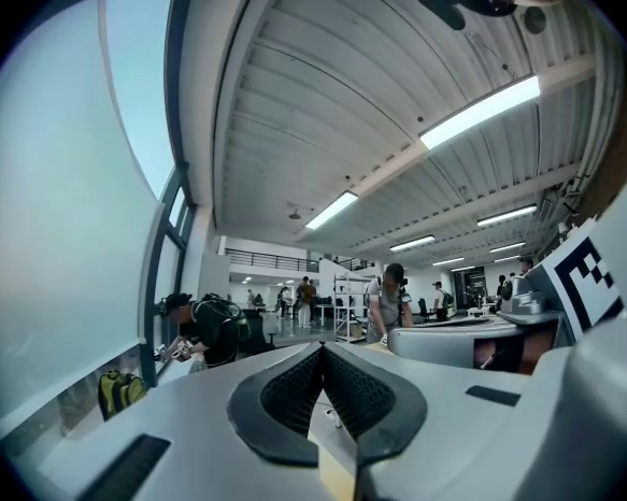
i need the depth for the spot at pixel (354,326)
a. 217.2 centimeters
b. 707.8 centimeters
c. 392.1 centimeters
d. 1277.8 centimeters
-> c.
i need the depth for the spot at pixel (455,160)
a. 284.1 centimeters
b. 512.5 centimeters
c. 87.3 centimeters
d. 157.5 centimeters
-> d.
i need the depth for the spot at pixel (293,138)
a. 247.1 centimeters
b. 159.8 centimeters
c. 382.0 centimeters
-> b.
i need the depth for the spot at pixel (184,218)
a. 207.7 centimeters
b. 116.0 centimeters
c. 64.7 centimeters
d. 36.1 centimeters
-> a.
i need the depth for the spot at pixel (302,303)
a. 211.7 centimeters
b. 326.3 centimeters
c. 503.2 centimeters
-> c.
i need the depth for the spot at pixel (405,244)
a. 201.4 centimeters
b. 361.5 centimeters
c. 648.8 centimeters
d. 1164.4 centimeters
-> b.
